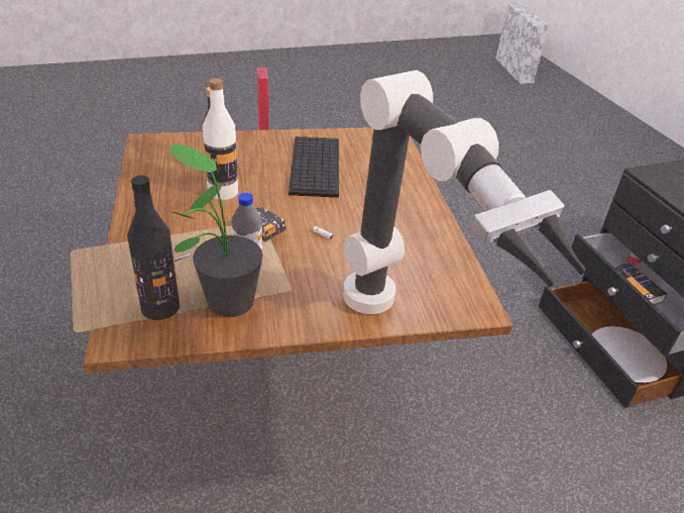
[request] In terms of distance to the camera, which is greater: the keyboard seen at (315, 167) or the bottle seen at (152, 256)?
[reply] The keyboard sits farther back.
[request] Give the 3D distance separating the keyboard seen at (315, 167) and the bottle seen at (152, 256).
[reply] It comes to 0.67m.
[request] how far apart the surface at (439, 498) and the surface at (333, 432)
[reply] Around 0.36m, point to point.
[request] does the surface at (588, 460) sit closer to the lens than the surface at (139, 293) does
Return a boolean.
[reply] false
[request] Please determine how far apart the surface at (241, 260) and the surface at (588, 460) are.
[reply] Just about 1.27m.
